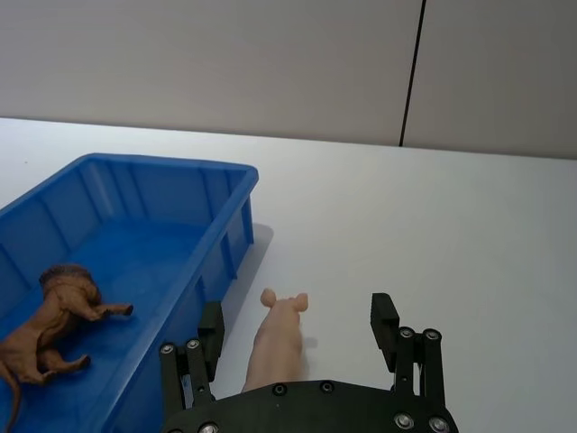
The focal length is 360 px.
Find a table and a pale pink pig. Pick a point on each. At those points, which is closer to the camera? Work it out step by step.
Table: at (452, 207), depth ≈ 37.7 cm
Pale pink pig: at (279, 343), depth ≈ 20.0 cm
Depths: 20.0 < 37.7
Closer to the camera: pale pink pig
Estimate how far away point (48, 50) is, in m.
0.54
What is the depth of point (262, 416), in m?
0.10
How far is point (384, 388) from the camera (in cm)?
22.8
